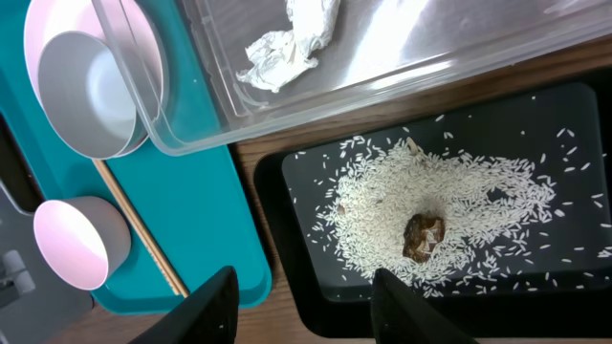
**If I poke the pink bowl at [81, 232] on its left side, will it slide toward the centre of the photo?**
Yes

**To reach the black tray at [556, 313] from the image centre, should the gripper move towards or away from the image's left edge?**
Away from

